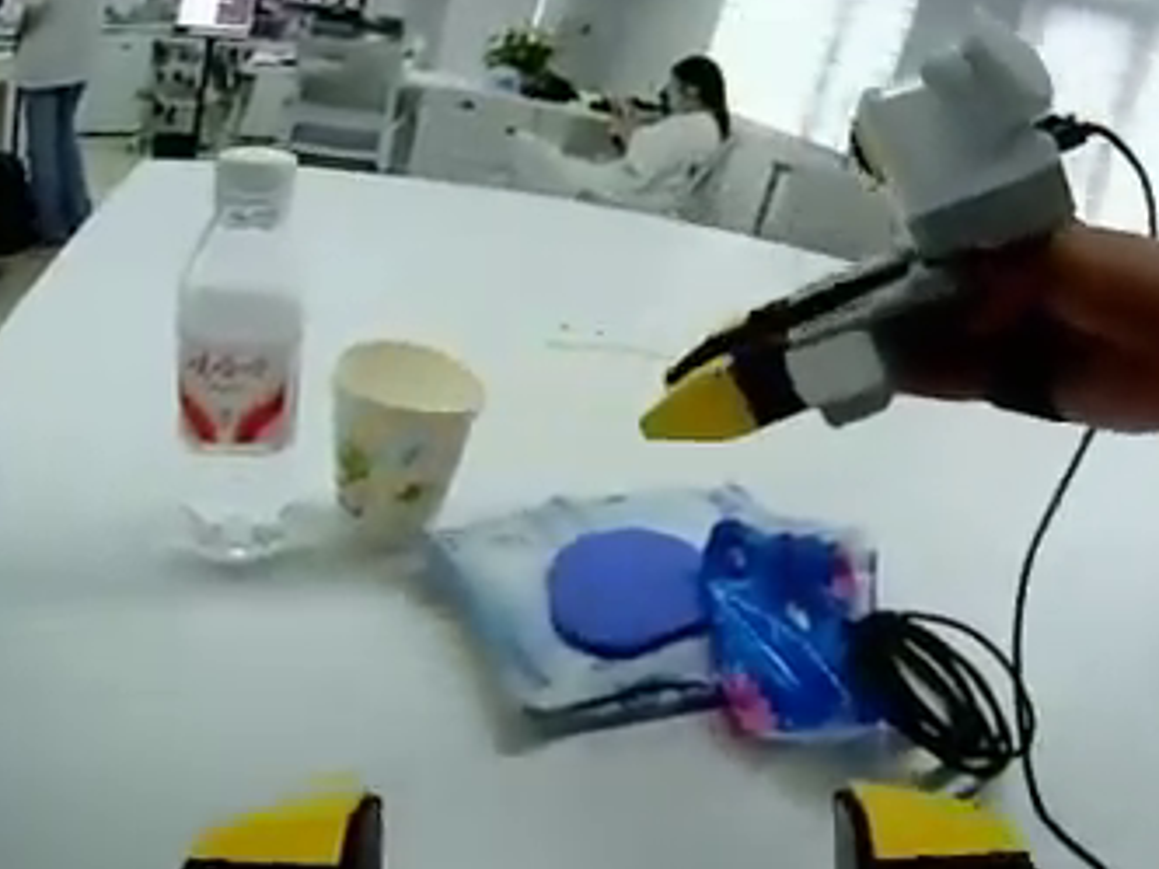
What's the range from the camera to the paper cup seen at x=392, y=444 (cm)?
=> 30.8 cm
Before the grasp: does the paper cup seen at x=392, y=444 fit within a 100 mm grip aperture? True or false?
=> true
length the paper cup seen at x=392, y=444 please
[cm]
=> 9.2 cm
